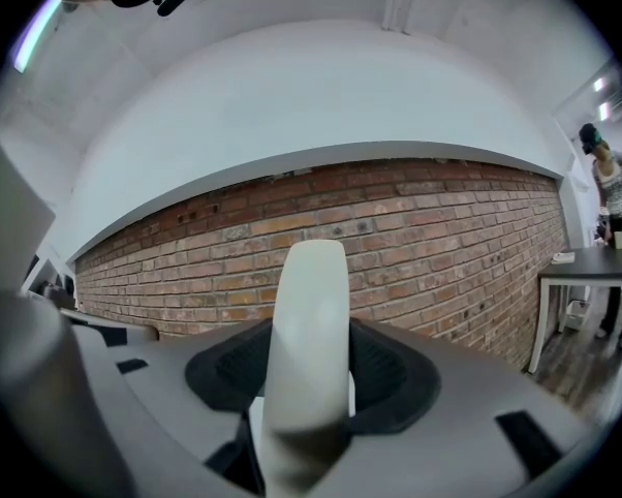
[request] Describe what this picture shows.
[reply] A wide-angle view from a gripper shows its pale and black parts in front of a brick wall with white above it, with a dark-topped table and a person at the right.
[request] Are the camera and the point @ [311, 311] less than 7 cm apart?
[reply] no
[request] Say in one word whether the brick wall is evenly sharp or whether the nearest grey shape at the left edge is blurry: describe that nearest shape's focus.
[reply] Blurry
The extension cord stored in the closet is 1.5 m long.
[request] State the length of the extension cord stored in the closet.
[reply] 1.5 m
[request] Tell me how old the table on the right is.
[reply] The photo doesn't show how old the table is.
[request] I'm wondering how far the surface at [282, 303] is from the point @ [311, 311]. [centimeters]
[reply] about 2.0 cm
